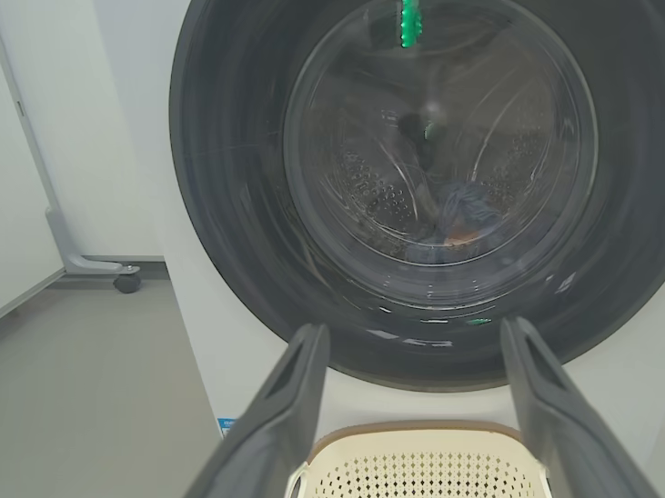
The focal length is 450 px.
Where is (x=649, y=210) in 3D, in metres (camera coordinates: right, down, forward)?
(0.291, -0.037, 0.368)

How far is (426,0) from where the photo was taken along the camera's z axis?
38.4 cm

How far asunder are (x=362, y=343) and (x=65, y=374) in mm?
720

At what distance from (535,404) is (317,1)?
0.395 meters

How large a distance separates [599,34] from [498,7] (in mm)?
86

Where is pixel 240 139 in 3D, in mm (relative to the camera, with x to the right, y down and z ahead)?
(-83, -101, 439)

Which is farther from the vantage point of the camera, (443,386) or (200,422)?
(200,422)

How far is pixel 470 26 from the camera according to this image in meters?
0.389

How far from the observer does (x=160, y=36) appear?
42.7 centimetres

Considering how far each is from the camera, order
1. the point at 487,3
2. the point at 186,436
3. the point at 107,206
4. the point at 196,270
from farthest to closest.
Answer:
the point at 107,206 → the point at 186,436 → the point at 196,270 → the point at 487,3

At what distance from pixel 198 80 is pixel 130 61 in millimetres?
84

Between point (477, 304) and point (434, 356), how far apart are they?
7.3cm

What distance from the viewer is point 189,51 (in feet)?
1.306

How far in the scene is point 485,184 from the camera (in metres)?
0.462

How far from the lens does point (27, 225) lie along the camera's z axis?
3.426ft

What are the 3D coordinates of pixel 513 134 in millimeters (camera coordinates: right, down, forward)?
(180, -115, 428)

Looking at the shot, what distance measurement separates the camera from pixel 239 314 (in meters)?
0.525

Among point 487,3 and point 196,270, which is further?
point 196,270

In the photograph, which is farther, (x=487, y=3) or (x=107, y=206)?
(x=107, y=206)

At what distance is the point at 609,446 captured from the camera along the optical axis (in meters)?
0.065

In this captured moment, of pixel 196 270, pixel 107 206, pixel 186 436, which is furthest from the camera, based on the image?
pixel 107 206

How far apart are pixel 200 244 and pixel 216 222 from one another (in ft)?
0.210

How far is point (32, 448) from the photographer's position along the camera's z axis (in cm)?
74.5
